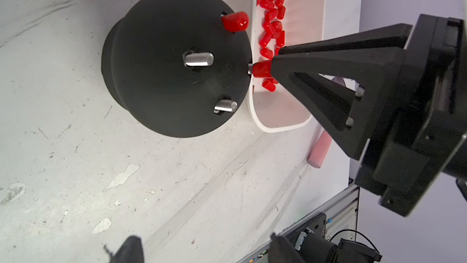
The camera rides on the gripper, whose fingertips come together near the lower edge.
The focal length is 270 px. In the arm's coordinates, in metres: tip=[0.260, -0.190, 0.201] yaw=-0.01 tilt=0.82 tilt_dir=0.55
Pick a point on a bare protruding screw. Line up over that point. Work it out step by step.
Bare protruding screw: pixel (197, 60)
Going straight down, the gripper lands at: (67, 151)
Offset right in the picture ≈ 0.048 m
Offset up in the picture ≈ 0.069 m
Picture right, in the arm's axes = (cos(yaw), sin(yaw)) = (cos(-0.01), sin(-0.01)) = (1.000, -0.010)
Picture up, in the arm's axes = (-sin(yaw), cos(yaw)) = (0.010, 1.000)
Move = offset right × picture right + offset up × picture up = 0.048 × (1.000, -0.010) + 0.069 × (0.010, 1.000) = (0.049, 0.069) m
Goal = tip + move = (0.260, -0.190) + (0.049, 0.069) = (0.309, -0.121) m
Length of the move = √(0.049² + 0.069²) = 0.085 m
Lined up before moving (within 0.02 m)? 0.085 ≥ 0.02, so no
